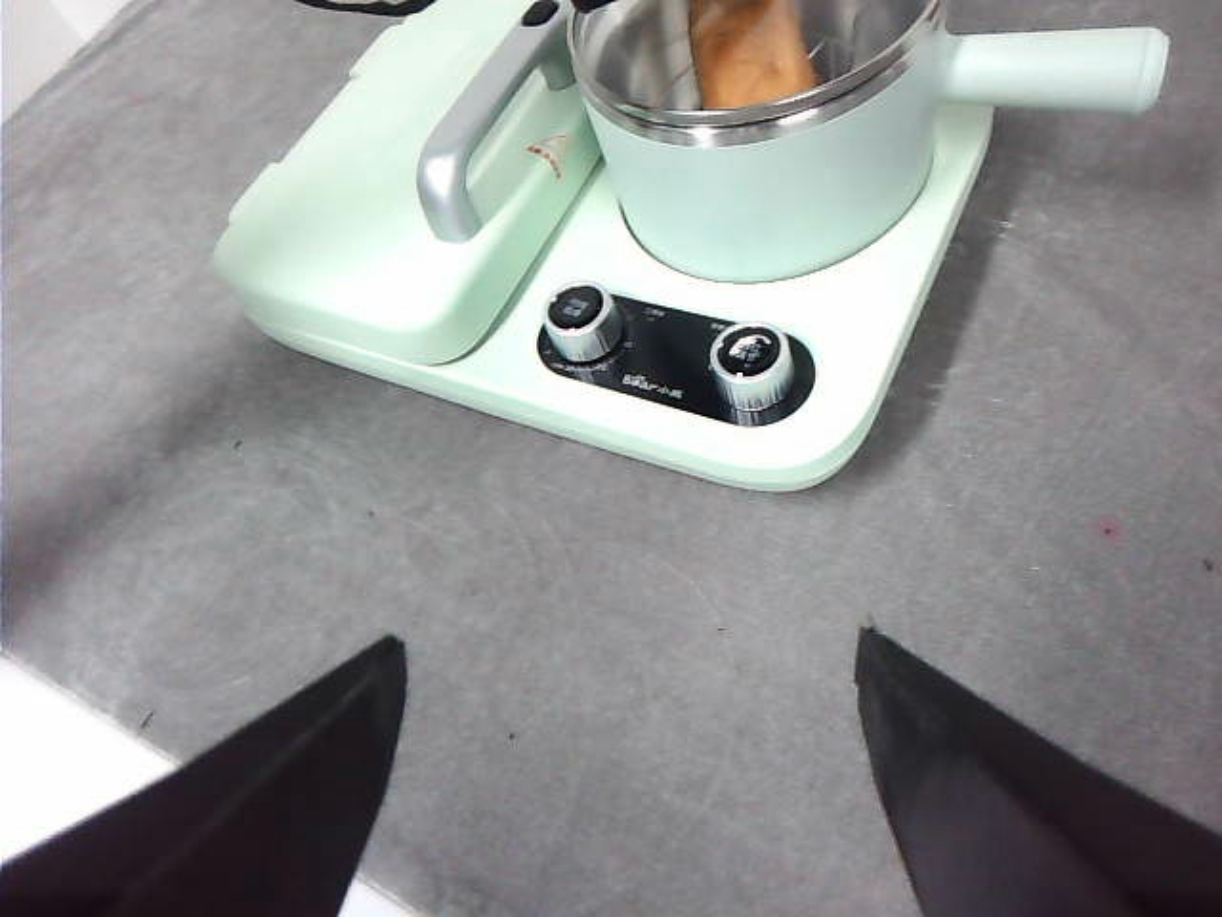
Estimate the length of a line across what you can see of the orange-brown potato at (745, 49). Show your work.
Physical span ~ 4.6 cm
Opposite edges: (693, 58), (800, 40)
Span in pixels = sqrt((800 - 693)**2 + (58 - 40)**2) = 109 px
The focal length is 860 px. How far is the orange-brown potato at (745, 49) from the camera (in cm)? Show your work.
Depth = focal length * physical span / span in pixels = 860 * 4.6 / 109 = 36.3 cm
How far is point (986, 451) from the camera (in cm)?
38.8
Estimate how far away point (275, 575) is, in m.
0.451
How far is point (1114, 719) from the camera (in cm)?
32.2
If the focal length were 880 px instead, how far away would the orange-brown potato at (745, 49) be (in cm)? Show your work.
Depth = focal length * physical span / span in pixels = 880 * 4.6 / 109 = 37.1 cm
